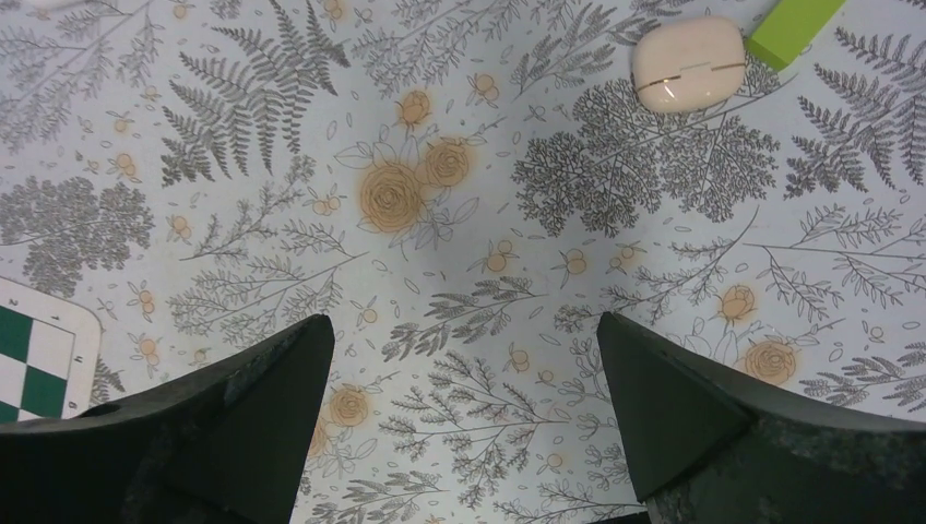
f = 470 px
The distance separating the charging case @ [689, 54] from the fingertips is nineteen centimetres.
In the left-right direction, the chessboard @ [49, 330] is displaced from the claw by thirty-one centimetres to the left.
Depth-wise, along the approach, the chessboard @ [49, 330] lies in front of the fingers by eleven centimetres.
